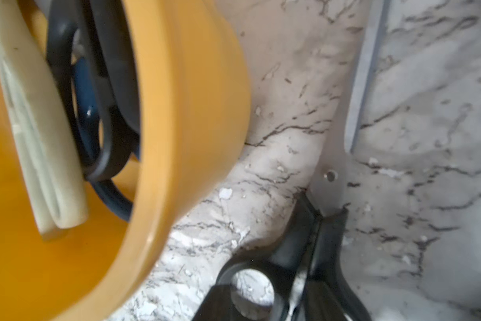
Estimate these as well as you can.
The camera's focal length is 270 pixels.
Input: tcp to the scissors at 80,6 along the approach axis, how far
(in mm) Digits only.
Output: 40
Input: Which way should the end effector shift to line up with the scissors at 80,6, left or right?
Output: left
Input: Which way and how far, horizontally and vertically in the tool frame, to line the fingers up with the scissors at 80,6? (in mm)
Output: left: 63, up: 88
